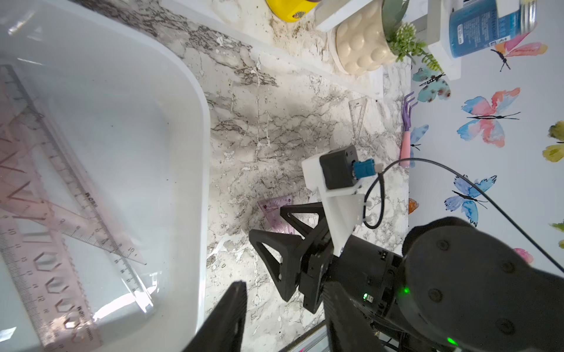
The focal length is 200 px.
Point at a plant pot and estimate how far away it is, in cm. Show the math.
Position in the image: (363, 49)
Edges: (336, 45), (383, 33)
Span in pixels = √((383 - 336)² + (45 - 33)²) = 49 px
Actual span ≈ 7.7 cm
Depth = focal length × actual span / span in pixels = 200 × 7.7 / 49 = 31.4 cm
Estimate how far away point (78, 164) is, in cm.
15.9
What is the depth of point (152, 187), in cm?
19.4
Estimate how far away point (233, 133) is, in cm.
24.9
